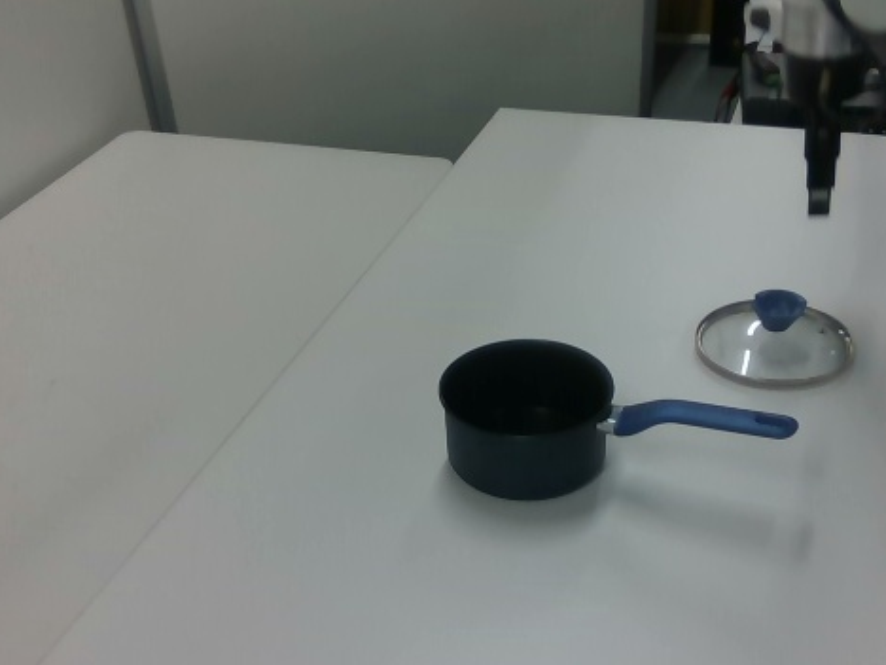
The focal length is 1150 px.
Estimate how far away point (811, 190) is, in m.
1.19
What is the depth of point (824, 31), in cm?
108.2
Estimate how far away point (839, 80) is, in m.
1.12
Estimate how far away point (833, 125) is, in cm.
114.7
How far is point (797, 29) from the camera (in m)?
1.10
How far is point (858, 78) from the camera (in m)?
1.13
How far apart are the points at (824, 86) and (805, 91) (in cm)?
1.9
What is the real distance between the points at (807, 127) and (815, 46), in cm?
9.8
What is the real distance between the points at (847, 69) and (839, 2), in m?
0.15
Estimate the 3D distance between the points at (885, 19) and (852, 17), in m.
0.03
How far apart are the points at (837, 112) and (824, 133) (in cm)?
7.6
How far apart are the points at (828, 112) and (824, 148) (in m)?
0.04
